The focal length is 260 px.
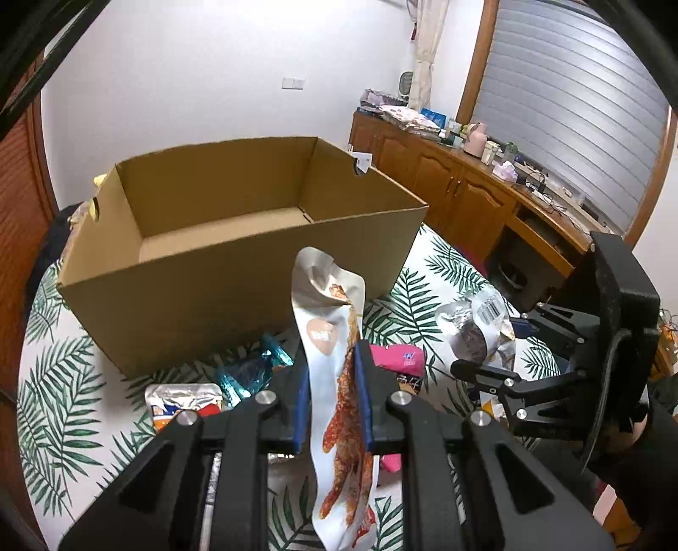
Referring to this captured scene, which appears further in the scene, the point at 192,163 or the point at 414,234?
the point at 192,163

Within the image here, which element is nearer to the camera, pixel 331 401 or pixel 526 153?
pixel 331 401

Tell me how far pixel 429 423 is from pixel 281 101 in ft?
7.076

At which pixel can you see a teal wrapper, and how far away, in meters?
(246,375), 0.202 meters

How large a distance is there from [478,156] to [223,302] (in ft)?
5.884

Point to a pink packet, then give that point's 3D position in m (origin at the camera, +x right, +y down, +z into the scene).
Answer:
(398,360), at (0.054, 0.070, 0.218)

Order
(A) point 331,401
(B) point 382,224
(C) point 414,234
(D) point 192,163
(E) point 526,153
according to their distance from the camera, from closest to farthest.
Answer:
(A) point 331,401, (B) point 382,224, (C) point 414,234, (D) point 192,163, (E) point 526,153

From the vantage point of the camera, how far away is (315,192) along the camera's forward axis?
1.277ft

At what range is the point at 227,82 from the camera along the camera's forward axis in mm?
1308

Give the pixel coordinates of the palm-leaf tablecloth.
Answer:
(55, 382)

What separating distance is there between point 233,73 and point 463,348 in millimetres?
2035

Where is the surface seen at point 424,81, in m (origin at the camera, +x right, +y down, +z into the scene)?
(0.689, -1.582, 1.516)

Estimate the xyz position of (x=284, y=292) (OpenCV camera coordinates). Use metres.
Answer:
(-0.042, 0.008, 0.206)

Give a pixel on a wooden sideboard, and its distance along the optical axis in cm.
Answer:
(466, 191), 130.4 cm

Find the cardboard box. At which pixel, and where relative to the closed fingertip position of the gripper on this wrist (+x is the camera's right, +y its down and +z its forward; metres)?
[237, 263], offset (-0.063, -0.046, 0.027)

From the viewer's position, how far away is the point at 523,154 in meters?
1.274

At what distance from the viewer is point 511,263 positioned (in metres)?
1.384

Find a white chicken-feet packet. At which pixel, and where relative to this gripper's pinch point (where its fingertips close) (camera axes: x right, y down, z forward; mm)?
(335,382), offset (0, 7, -29)

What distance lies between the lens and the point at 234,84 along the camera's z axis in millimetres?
1345

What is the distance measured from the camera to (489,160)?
1.320 m

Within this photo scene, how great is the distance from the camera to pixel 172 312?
154mm

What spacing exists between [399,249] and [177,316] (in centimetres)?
21.0

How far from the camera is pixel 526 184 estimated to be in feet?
4.132
